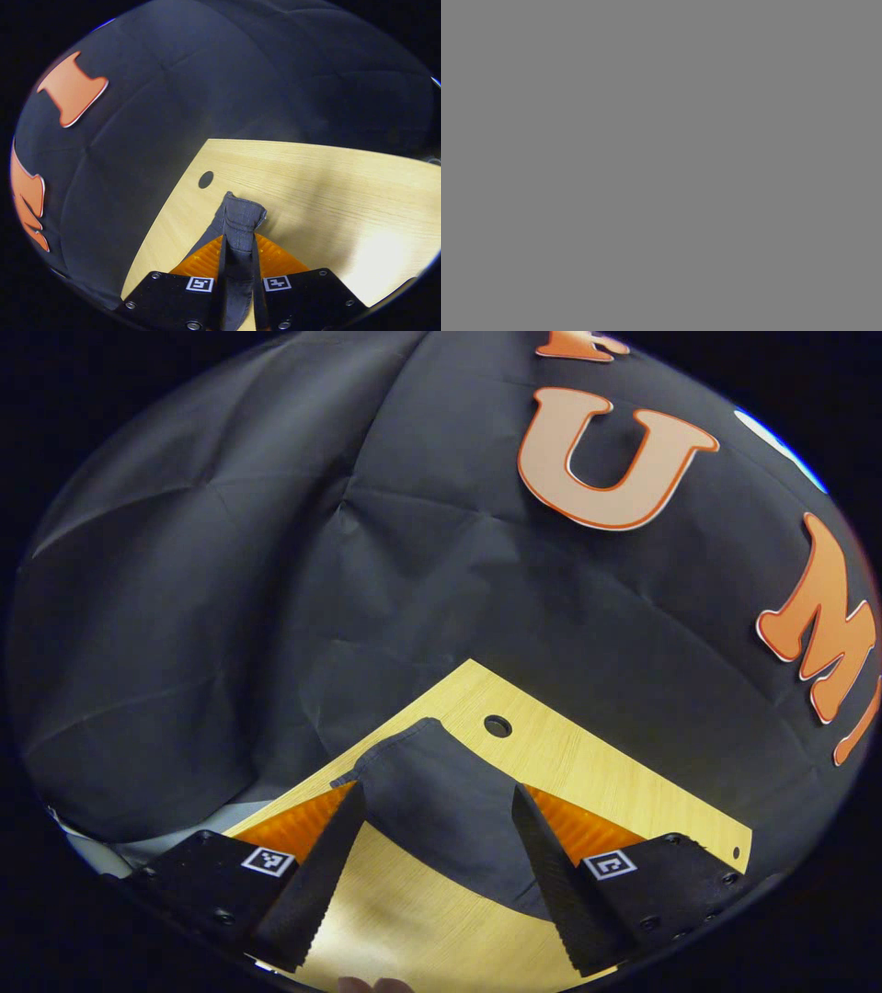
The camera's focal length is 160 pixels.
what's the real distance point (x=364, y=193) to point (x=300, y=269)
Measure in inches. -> ~4.9 in
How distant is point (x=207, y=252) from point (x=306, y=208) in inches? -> ~5.0 in
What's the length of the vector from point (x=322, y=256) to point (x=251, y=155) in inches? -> ~8.9 in
